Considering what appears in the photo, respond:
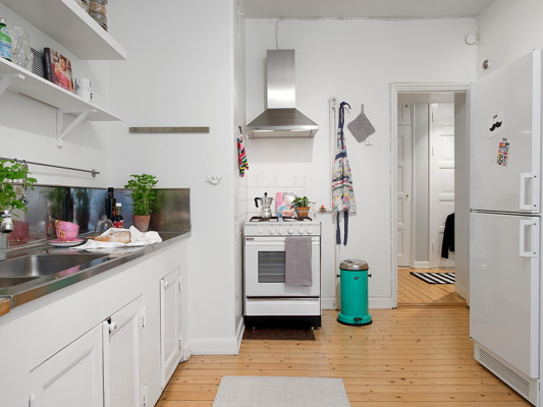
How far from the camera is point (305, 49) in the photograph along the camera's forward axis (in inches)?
145

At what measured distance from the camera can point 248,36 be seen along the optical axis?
12.1 ft

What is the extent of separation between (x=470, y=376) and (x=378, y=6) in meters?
3.22

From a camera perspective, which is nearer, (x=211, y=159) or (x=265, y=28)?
(x=211, y=159)

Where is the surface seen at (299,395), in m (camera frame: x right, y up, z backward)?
(0.16, -1.10, -2.07)

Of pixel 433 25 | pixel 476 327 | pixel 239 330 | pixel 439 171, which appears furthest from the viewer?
pixel 439 171

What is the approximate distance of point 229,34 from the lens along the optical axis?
2558 millimetres

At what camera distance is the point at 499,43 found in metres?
3.32

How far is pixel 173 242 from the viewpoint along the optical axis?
2164mm

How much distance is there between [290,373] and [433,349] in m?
1.15

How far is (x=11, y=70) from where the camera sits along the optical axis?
1369 millimetres

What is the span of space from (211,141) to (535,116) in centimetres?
194

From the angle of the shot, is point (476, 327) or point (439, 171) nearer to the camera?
point (476, 327)

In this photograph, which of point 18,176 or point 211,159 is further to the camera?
point 211,159

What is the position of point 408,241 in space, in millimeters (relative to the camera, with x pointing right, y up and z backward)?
(2110, -591, -5589)

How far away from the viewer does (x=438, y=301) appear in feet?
12.5

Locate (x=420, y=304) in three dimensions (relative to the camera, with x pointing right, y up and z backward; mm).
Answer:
(1544, -1053, -3752)

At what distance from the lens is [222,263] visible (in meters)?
2.59

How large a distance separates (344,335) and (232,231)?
1.32 meters

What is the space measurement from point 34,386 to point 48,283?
0.26 metres

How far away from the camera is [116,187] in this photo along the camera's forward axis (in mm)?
2587

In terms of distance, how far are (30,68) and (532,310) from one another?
2.66 m

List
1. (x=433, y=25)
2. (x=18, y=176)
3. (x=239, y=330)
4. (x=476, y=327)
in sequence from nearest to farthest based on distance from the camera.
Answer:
(x=18, y=176) → (x=476, y=327) → (x=239, y=330) → (x=433, y=25)
